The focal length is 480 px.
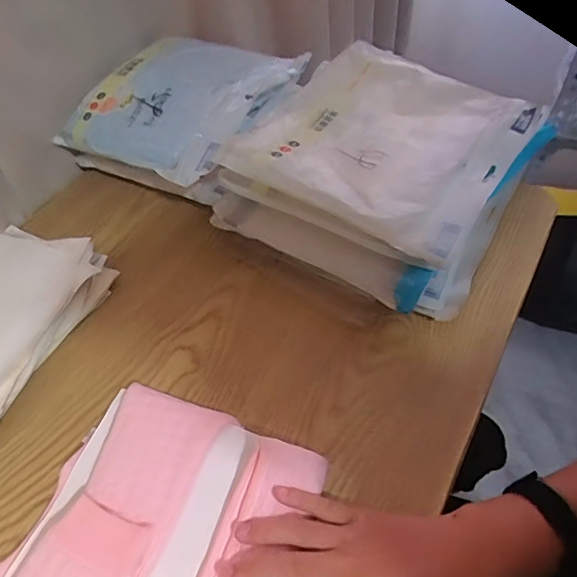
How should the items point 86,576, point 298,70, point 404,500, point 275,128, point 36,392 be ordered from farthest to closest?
1. point 298,70
2. point 275,128
3. point 36,392
4. point 404,500
5. point 86,576

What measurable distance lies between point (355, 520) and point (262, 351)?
7.29 inches

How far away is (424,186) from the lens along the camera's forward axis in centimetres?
49.9

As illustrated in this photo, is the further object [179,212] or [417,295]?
[179,212]

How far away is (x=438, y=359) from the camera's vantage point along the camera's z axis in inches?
18.58

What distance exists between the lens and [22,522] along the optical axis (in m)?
0.404

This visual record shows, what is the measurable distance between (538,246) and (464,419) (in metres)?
0.248

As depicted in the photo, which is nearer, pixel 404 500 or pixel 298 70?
pixel 404 500

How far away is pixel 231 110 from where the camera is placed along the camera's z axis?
580 millimetres

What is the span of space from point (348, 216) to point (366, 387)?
0.168 m

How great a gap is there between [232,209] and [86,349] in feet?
0.709

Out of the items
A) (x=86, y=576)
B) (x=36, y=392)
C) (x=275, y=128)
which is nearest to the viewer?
(x=86, y=576)

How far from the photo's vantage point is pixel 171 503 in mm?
382

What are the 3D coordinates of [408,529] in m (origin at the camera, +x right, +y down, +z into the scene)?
(0.088, 0.177, 0.355)

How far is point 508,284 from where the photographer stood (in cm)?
52.7

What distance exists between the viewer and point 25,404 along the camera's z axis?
46.9cm

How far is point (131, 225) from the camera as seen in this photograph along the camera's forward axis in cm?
61.9

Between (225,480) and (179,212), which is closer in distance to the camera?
(225,480)

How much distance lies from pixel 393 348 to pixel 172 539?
0.850 ft

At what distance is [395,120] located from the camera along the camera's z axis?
23.22 inches

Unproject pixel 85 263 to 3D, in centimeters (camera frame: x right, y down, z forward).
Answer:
(-22.9, -2.8, 54.4)

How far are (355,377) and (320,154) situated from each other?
25.5cm

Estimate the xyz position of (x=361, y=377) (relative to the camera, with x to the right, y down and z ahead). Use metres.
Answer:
(0.070, 0.086, 0.462)
